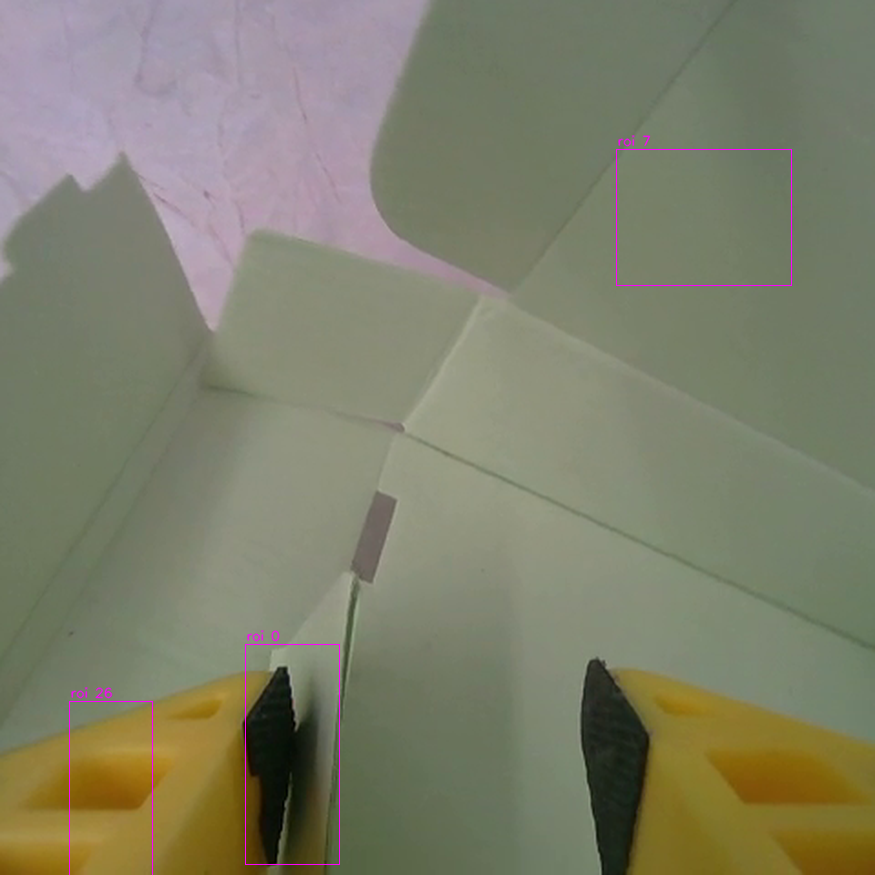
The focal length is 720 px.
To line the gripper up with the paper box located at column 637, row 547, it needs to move 50 mm right.
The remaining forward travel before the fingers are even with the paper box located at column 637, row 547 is 81 mm.
